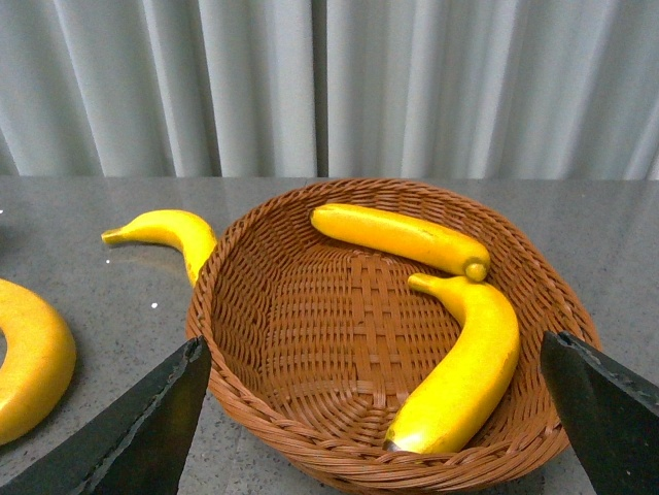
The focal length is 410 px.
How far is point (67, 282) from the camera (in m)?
0.398
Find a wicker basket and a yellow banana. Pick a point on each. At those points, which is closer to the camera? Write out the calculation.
Wicker basket: at (319, 334), depth ≈ 31.2 cm
Yellow banana: at (424, 241), depth ≈ 36.8 cm
Comparison: 31.2 < 36.8
Closer: wicker basket
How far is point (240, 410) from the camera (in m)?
0.185
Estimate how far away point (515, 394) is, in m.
0.245
